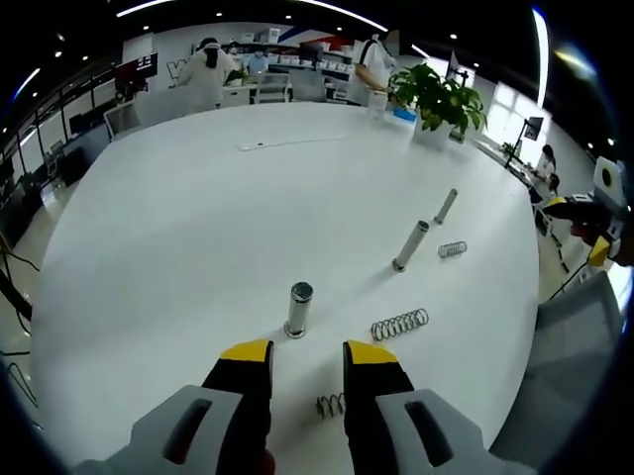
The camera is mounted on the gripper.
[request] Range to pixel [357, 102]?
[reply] around 51.2 in
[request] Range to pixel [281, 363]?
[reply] around 5.2 in
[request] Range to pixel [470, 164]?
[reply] around 25.0 in
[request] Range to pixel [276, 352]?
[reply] around 5.4 in
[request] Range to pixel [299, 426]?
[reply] around 4.0 in
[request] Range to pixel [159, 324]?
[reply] around 5.2 in
